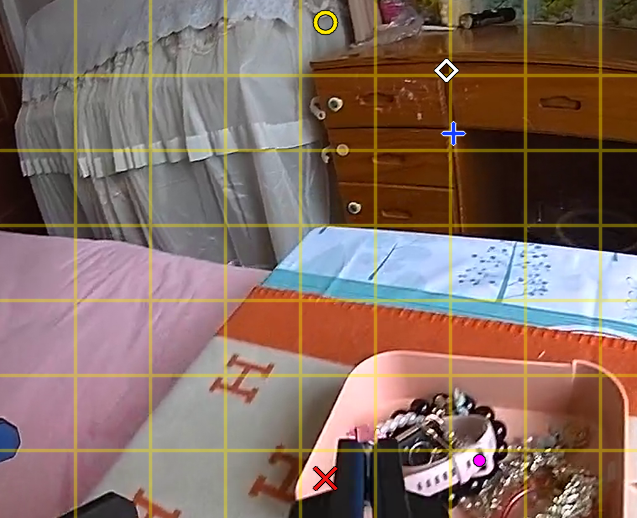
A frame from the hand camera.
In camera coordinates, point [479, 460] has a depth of 25 cm.
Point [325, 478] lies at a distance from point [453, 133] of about 98 cm.
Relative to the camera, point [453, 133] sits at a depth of 112 cm.
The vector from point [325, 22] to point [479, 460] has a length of 133 cm.
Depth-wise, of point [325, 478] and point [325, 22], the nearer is point [325, 478].
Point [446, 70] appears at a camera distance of 104 cm.
